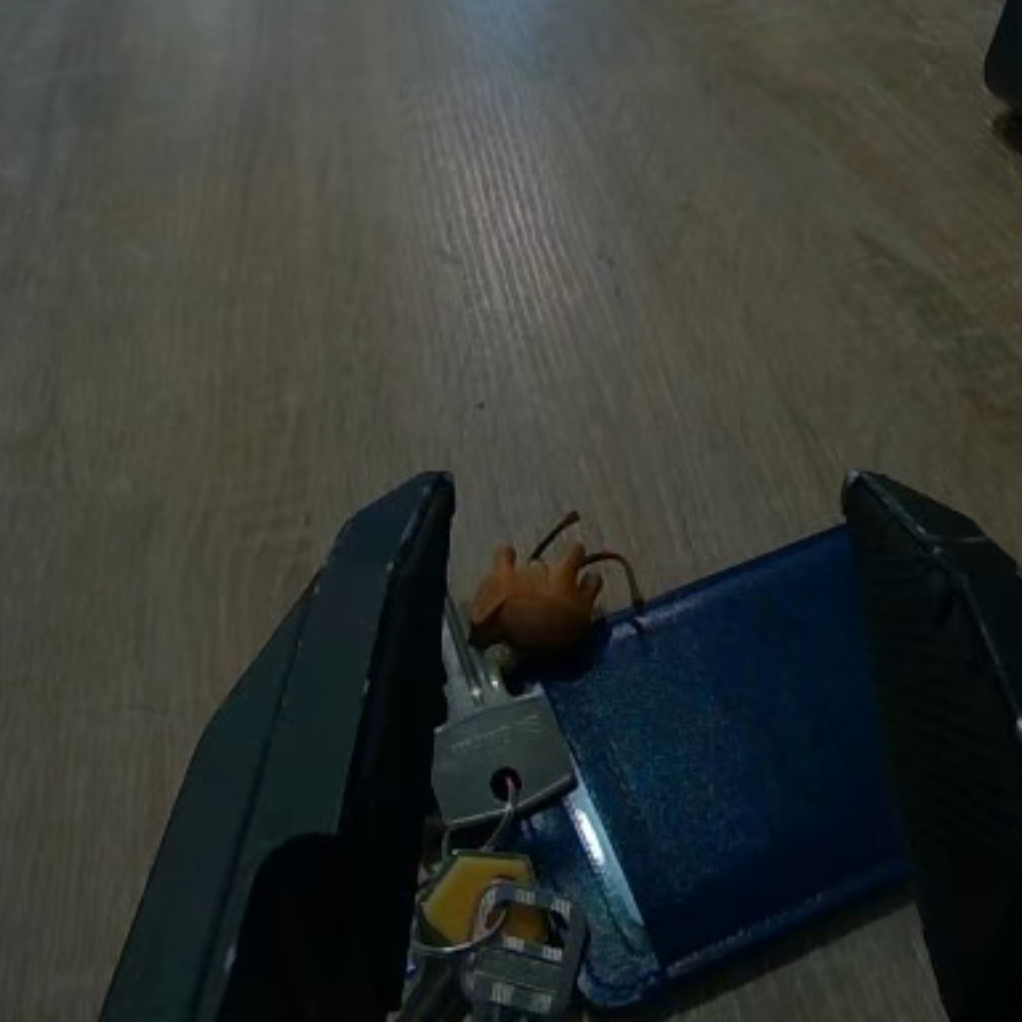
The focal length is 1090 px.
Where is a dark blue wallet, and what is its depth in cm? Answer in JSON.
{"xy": [725, 821], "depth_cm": 18.6}
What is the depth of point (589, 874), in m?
0.183
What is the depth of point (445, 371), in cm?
28.9
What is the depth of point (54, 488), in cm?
27.5
